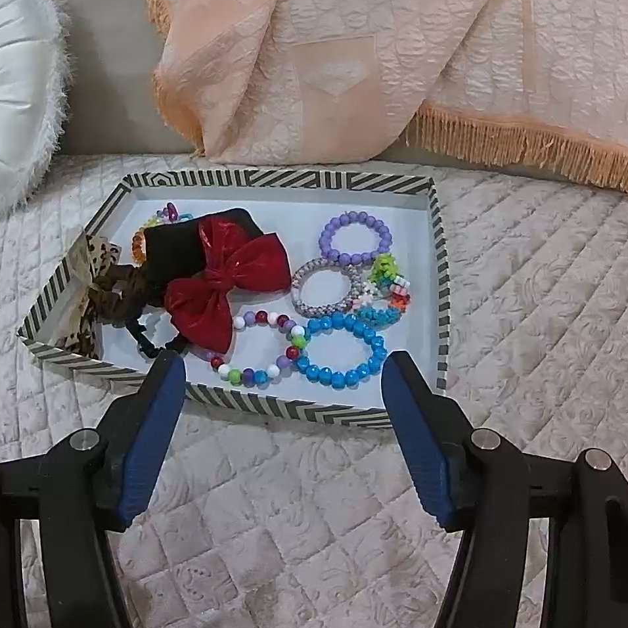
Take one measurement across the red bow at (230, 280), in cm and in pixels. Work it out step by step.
True span ~ 9.1 cm
Edges: (199, 345), (251, 239)
Apparent span = sqrt((251 - 199)**2 + (345 - 239)**2) = 118 px
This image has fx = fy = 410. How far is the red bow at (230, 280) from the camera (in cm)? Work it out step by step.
Depth = focal length * true span / apparent span = 410 * 9.1 / 118 = 31.6 cm
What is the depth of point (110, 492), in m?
0.061
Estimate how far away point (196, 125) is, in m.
0.492
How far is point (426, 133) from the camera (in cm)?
39.1
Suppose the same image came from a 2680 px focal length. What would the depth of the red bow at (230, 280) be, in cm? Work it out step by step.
Depth = focal length * true span / apparent span = 2680 * 9.1 / 118 = 206.7 cm
